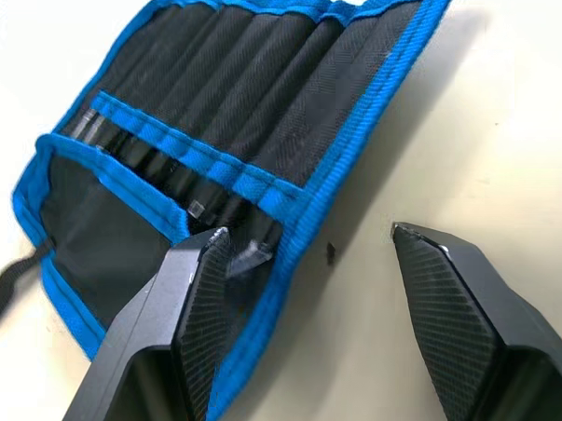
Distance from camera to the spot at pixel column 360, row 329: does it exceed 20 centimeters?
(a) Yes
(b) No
b
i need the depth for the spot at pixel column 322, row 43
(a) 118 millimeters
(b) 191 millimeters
a
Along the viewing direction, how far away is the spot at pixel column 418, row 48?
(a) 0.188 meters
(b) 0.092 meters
b
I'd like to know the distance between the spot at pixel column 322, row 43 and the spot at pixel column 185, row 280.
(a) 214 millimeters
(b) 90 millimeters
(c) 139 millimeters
b
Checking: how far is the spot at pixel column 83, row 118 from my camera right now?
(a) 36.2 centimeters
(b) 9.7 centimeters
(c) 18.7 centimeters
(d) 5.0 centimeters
c
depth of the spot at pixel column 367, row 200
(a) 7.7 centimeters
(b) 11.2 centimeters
b
